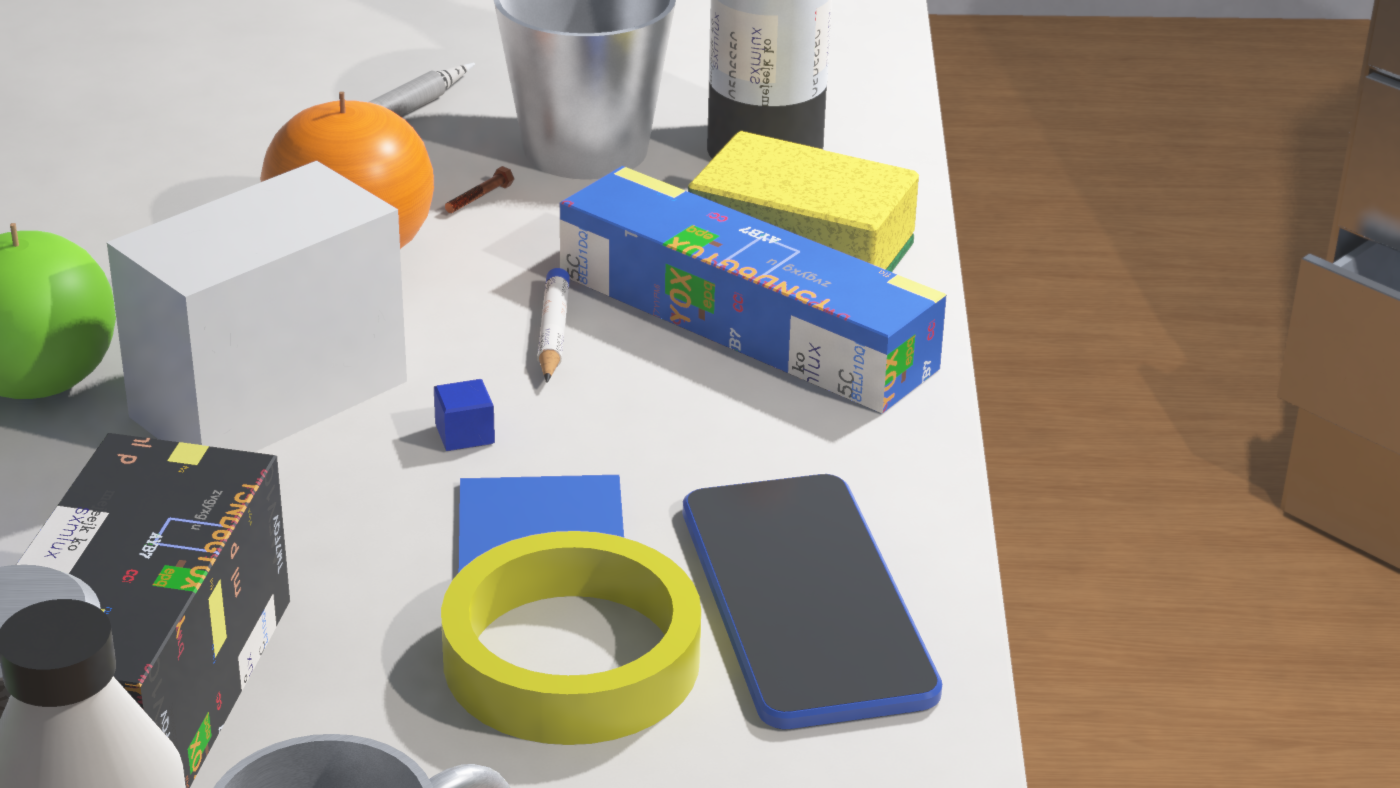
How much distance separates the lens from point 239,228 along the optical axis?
3.392ft

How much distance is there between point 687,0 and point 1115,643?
942 millimetres

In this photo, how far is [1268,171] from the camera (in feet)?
9.53

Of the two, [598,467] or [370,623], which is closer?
[370,623]

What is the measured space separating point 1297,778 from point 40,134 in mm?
1206

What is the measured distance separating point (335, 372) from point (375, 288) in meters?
0.04

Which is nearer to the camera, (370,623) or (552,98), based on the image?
(370,623)

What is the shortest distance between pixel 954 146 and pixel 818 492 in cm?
196.3

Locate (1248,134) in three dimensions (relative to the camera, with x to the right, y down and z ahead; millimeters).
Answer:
(655, -310, 2979)

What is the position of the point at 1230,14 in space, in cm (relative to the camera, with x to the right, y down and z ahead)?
(69.1, -49.4, 324.9)

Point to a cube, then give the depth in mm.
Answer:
(464,414), 1045 mm

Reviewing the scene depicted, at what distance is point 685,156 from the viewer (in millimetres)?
1276

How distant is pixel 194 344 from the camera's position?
3.287 ft

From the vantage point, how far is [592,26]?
4.204 ft

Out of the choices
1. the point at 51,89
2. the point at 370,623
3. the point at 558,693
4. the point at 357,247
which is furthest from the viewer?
the point at 51,89

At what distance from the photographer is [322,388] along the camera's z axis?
1063 millimetres

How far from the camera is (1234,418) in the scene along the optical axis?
2.47 m

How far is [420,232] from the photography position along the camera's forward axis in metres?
1.21
